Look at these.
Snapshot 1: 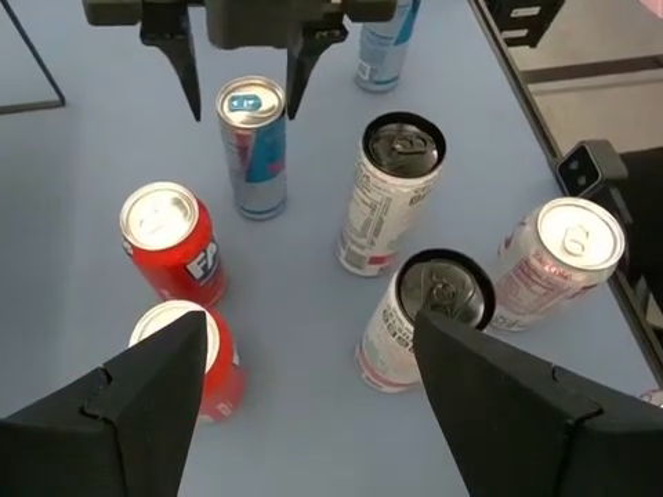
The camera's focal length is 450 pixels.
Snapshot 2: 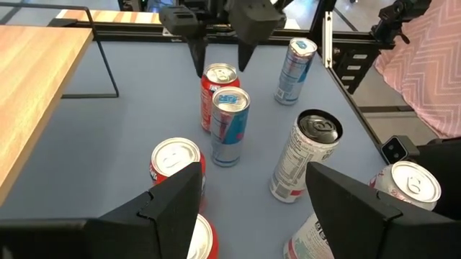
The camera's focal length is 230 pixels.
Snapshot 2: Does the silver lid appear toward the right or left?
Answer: Right.
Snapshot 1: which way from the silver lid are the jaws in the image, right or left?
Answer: Right.
